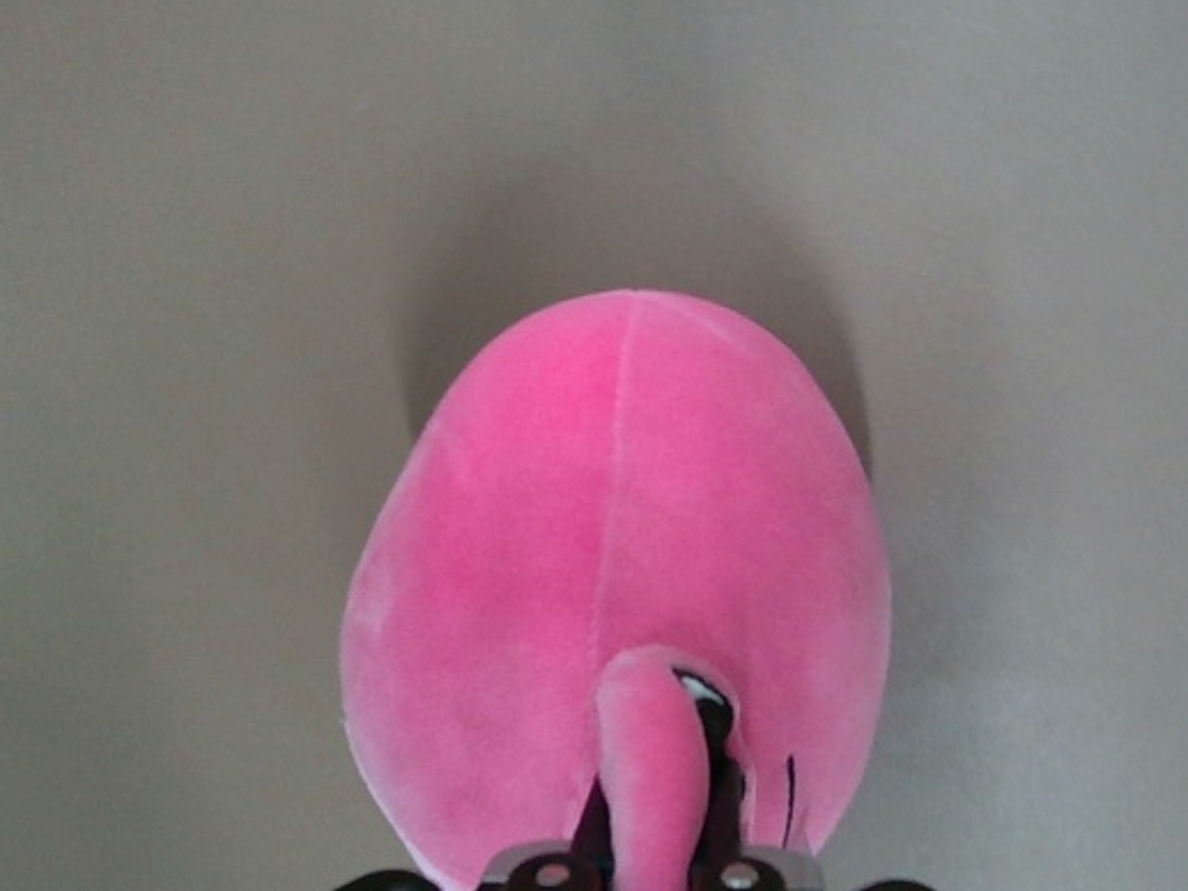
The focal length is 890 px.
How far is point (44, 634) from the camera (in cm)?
38.2
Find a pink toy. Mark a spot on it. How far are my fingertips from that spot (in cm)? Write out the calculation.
Where the fingertips would meet: at (667, 849), depth ≈ 16.4 cm
Pink toy: at (628, 504), depth ≈ 18.9 cm
Forward = object depth - fingertip depth = 18.9 - 16.4 = 2.5 cm
Right of the fingertips ≈ -1.0 cm
Down from the fingertips ≈ -6.4 cm
Total distance = sqrt(forward^2 + right^2 + down^2) = sqrt(2.5^2 + (-1.0)^2 + (-6.4)^2) = 6.9 cm
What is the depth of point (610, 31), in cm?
24.7
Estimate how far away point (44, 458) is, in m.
0.345
